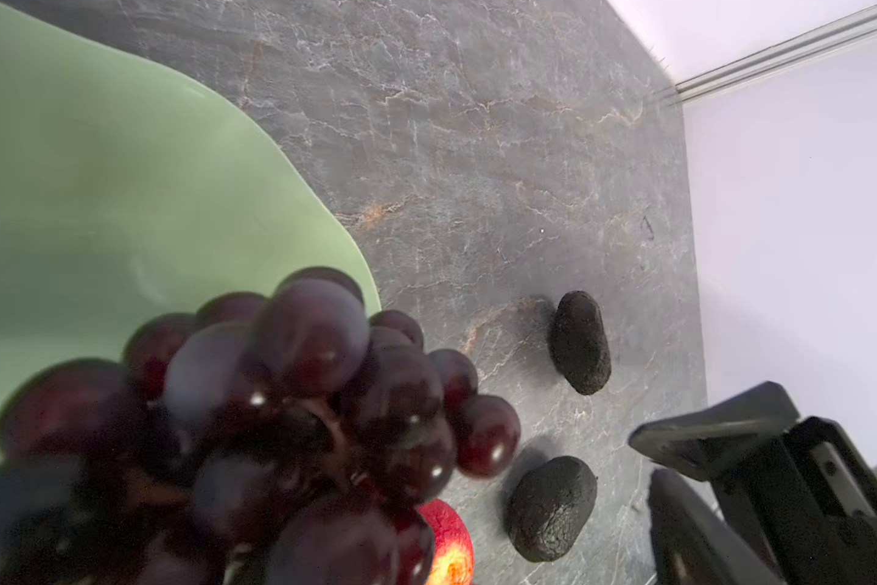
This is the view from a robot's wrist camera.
Tell me the sideways distance I'd have to cover to line up with the fruit bowl at (104, 199).
(A) 12.9 centimeters to the right
(B) 12.9 centimeters to the left
B
What's the range from the camera to the fruit bowl at (104, 199)?
(A) 13.8 centimeters
(B) 24.3 centimeters
A
Say how far the tool tip is from the avocado at (554, 495).
(A) 13.7 centimeters
(B) 23.9 centimeters
B
How far from the tips of my gripper is the red apple at (453, 567)?
(A) 8.7 centimeters
(B) 15.9 centimeters
B
Tell me whether the fruit bowl at (104, 199) is above or below the gripper axis in the wrist view, and how far.
(A) 4.4 centimeters up
(B) 4.4 centimeters down
A
